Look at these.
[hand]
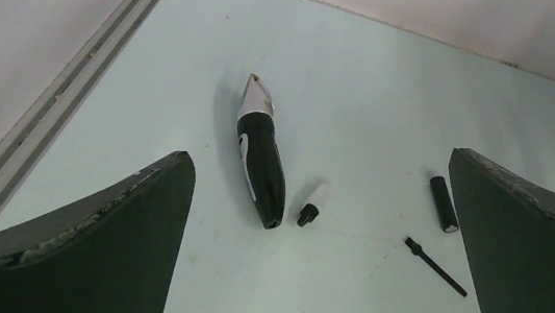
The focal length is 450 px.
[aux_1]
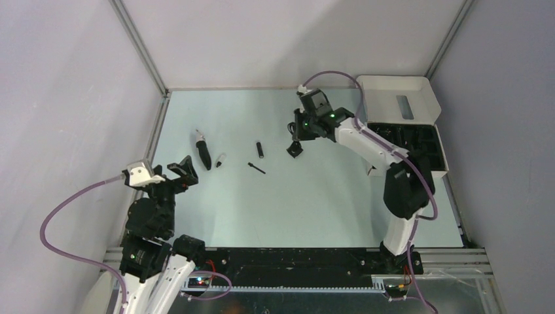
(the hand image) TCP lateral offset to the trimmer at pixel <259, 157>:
left: 6.5 cm
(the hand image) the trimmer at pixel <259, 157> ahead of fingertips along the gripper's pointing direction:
17.5 cm
